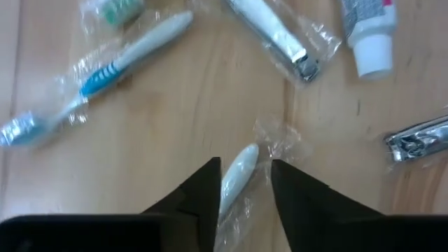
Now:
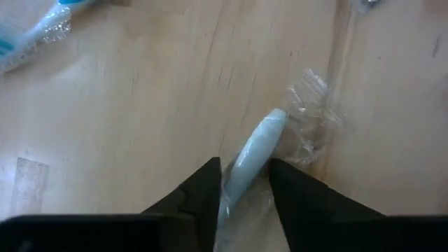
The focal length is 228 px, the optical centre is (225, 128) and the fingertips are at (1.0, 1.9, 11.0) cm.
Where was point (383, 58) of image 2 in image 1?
[322, 118]
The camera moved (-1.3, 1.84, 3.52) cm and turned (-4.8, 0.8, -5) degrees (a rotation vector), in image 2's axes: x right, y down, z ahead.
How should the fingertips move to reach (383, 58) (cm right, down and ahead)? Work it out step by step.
Same point in image 1: (322, 118)
Lens distortion: small
With the camera's turn undone = (322, 118) rotated by (4.8, -0.8, 5) degrees = (320, 107)
Disparity in x = 320 - 383 = -63 px
Pixels from centre = 320 - 225 = 95 px
Depth = (focal length * move right - pixels from centre * move ahead) / disparity = (228 * (-1.3) - 95 * 3.52) / (-63) = (-296.4 - 334.4) / (-63) = -630.8 / (-63) = 10.0 cm
Right of the camera = (x - centre x) * depth / focal length = (383 - 225) * 10.0 / 228 = 6.9 cm
Down from the camera = (y - centre y) * depth / focal length = (58 - 128) * 10.0 / 228 = -3.1 cm
Offset = (right, down, depth) - fingertips = (6.9, -3.1, 10.0) - (1.0, 1.9, 11.0) = (5.9, -5.0, -1.0) cm
Is that point where the fingertips would close? no
